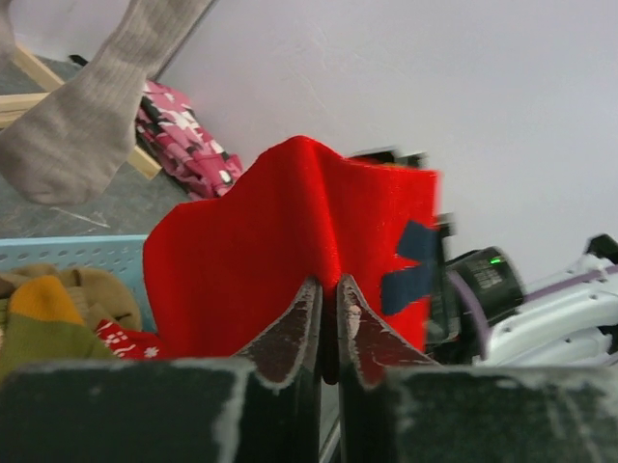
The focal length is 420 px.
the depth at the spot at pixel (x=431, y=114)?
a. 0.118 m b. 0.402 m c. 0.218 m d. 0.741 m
d
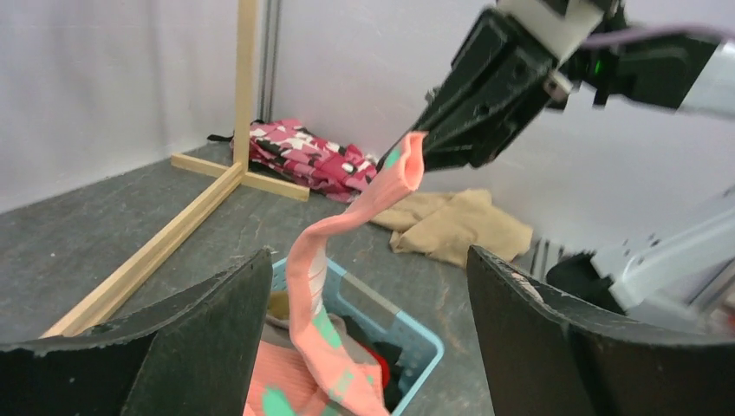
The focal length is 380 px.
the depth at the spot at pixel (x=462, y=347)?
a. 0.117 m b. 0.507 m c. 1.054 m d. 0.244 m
b
